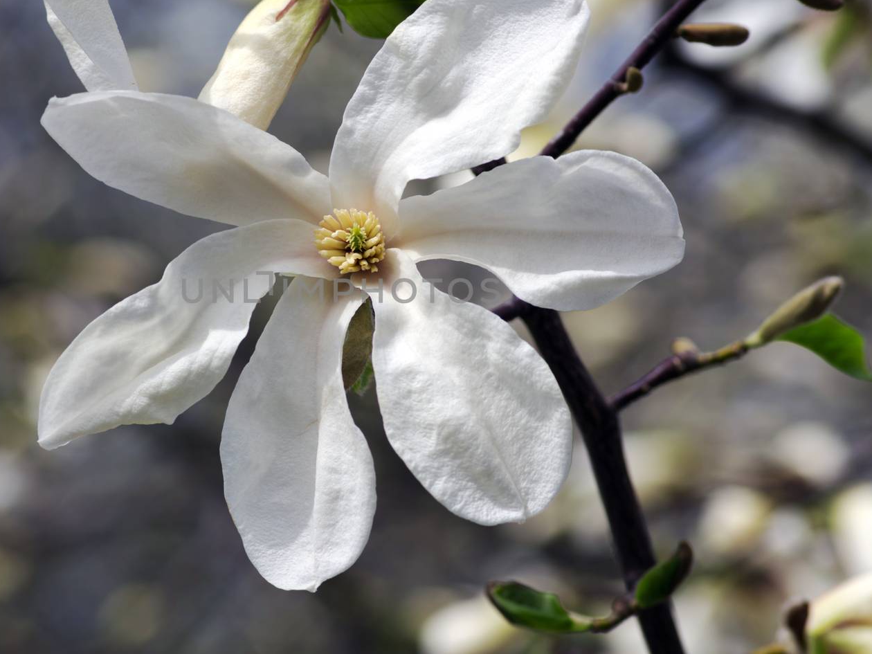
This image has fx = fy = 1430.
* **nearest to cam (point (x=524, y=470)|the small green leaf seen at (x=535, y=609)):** point (x=524, y=470)
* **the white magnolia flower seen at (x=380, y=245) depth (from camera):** 22.9 cm
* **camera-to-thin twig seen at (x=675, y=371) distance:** 24.9 cm
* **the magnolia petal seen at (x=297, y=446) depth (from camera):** 21.7 cm
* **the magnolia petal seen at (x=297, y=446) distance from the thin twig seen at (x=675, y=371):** 7.3 cm
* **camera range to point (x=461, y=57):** 21.2 cm
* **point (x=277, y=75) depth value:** 22.7 cm
